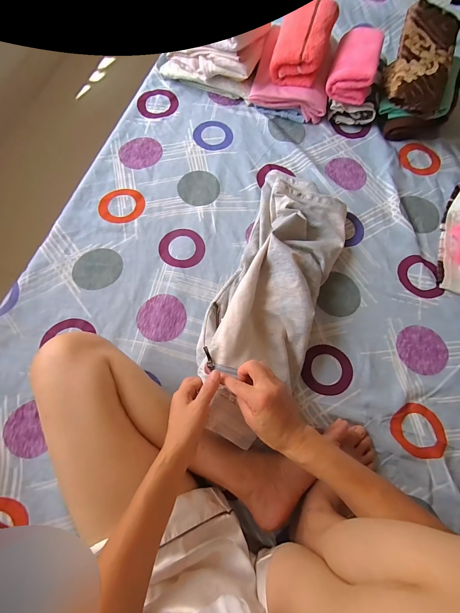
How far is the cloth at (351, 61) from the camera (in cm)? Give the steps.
Edges: (369, 26), (344, 104)
True span ≈ 18.4 cm
Apparent span = √((369 − 344)² + (104 − 26)²) = 82 px
Focal length ≈ 270 px
Depth = focal length × true span / apparent span = 270 × 18.4 / 82 = 60.6 cm
